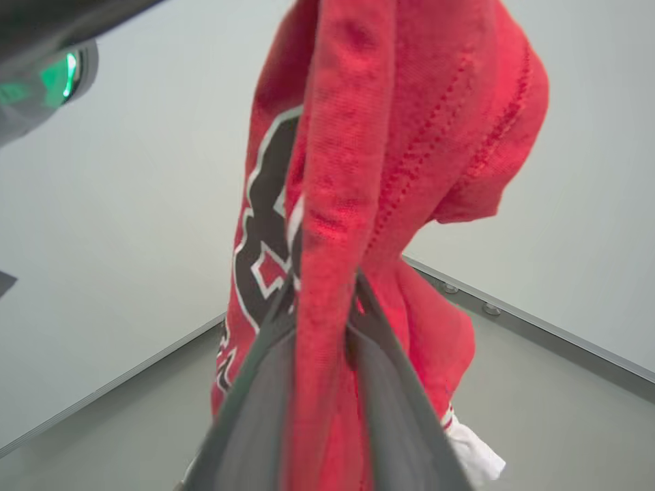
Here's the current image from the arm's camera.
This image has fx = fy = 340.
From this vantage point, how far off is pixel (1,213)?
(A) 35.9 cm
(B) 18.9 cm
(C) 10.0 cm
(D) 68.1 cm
A
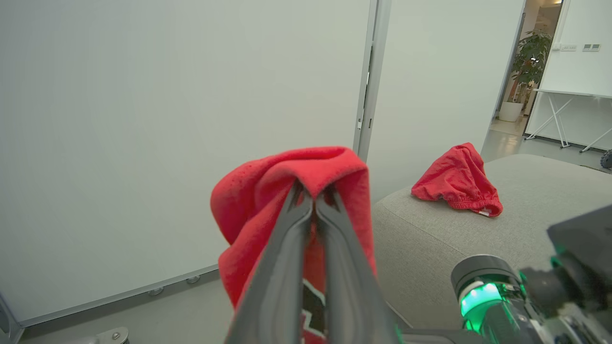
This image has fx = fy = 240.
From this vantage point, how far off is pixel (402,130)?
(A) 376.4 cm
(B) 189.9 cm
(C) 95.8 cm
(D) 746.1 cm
C
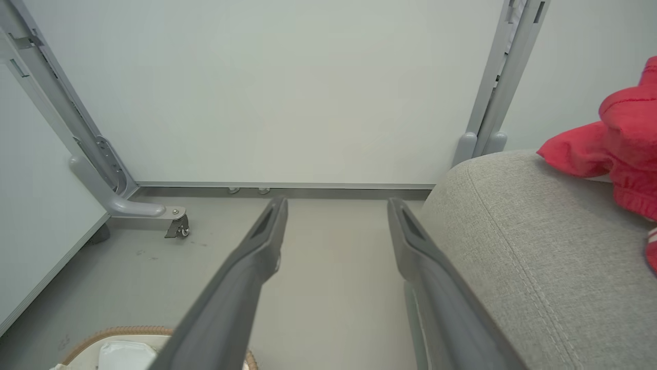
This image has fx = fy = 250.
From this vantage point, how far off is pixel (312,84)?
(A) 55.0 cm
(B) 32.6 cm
A
